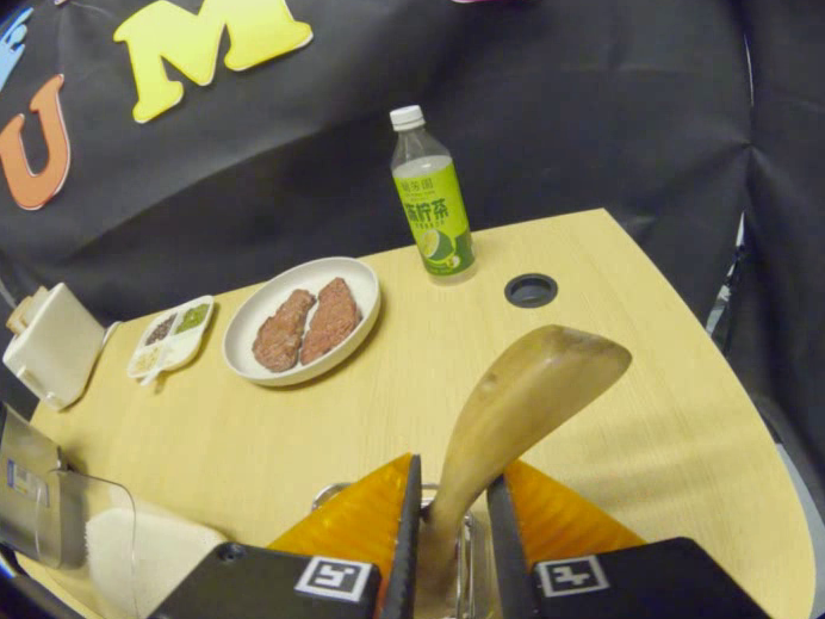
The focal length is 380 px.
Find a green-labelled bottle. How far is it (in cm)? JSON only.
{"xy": [428, 200], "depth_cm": 35.8}
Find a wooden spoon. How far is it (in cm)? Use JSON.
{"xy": [506, 421], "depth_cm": 9.6}
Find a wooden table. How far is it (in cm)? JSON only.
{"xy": [637, 433], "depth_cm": 23.7}
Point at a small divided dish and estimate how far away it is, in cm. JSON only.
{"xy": [169, 338], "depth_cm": 46.5}
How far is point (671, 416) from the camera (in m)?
0.237
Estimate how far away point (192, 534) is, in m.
0.193
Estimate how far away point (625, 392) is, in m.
0.267
